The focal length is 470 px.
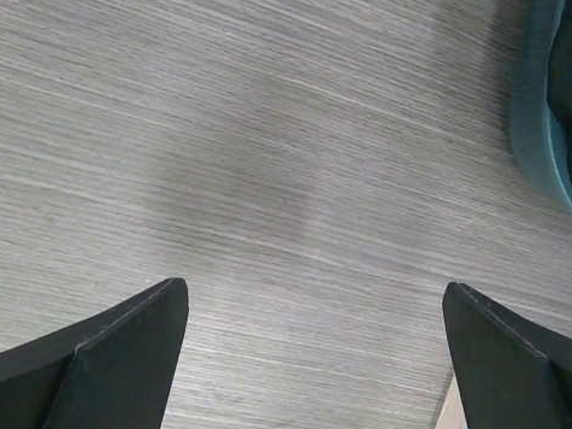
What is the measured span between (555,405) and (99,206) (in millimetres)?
226

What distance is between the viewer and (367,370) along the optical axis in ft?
0.92

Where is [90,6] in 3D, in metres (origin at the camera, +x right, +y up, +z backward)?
(-0.094, 0.100, -0.239)

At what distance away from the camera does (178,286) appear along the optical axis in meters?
0.14

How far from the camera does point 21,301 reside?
0.25m

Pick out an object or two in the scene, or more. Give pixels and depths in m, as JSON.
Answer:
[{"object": "bin", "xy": [541, 103], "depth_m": 0.201}]

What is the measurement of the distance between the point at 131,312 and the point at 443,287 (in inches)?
8.62

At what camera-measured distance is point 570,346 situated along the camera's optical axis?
0.289 feet

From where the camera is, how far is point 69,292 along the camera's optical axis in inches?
9.81

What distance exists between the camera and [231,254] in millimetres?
261

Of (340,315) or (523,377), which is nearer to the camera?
(523,377)

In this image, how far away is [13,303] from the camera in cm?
24.5

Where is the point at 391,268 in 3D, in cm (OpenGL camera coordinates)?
(6.3, -3.2, -27.7)

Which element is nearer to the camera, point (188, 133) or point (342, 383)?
point (188, 133)

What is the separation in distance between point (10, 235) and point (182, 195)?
8.5 cm

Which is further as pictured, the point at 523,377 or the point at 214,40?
the point at 214,40

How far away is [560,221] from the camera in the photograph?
0.961ft

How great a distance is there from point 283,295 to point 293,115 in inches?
3.96
